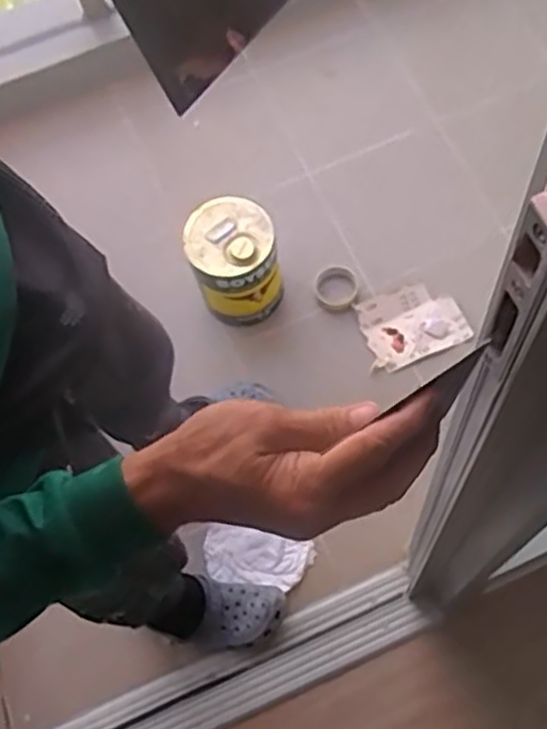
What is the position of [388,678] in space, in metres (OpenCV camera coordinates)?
(0.180, 0.492, 1.133)

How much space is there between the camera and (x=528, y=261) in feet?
1.16

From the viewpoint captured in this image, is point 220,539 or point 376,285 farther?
point 376,285

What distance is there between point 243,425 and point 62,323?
225 mm

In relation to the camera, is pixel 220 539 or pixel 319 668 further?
pixel 220 539

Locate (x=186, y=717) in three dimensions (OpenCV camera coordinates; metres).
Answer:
(-0.137, 0.558, 1.158)

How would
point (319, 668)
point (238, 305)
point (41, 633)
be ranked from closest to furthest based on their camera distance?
point (319, 668) < point (41, 633) < point (238, 305)

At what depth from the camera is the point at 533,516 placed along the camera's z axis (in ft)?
2.81

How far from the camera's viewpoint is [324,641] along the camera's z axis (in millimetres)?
1185

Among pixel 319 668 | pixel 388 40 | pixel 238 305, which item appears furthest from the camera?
pixel 388 40

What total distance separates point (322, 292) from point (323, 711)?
2.508 feet

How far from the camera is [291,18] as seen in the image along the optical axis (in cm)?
171.1

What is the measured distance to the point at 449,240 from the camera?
1.52 meters

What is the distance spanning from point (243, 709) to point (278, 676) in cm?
7.2

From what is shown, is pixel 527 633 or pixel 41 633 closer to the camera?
pixel 527 633

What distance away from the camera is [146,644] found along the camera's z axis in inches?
49.56

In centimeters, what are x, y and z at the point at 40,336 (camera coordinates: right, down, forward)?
(-15.4, -1.7, 52.1)

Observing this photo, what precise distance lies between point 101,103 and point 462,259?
2.793ft

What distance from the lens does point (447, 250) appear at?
1507mm

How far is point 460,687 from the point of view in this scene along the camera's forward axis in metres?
1.13

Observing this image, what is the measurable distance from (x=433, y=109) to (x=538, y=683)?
3.771 feet

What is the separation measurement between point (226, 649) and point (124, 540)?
0.94 m

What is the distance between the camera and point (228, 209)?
1359 millimetres
